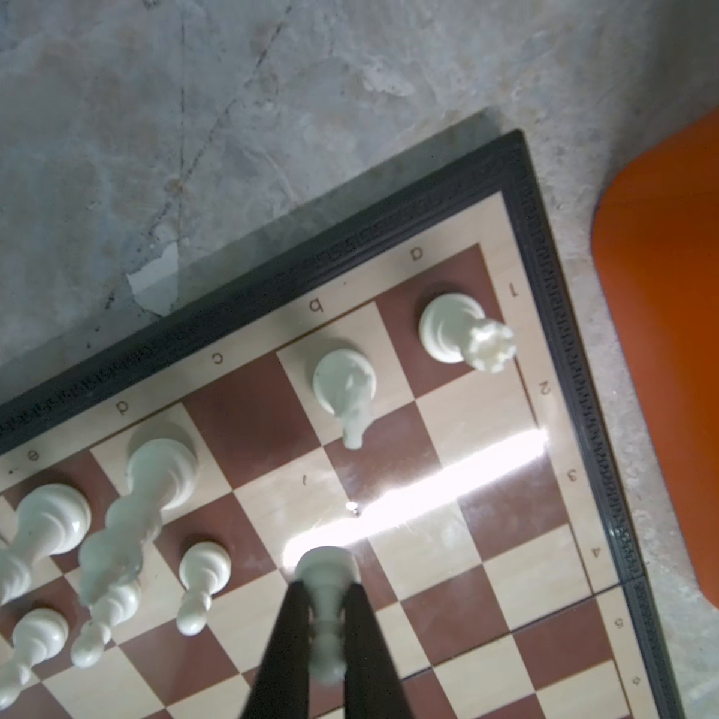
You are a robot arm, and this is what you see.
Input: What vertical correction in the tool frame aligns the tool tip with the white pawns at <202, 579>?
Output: Move the gripper 2.1 cm down.
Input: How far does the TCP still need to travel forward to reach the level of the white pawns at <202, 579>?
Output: Around 2.3 cm to go.
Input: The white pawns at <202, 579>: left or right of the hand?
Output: That's left.
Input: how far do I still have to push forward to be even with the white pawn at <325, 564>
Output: That'd be 0.6 cm.
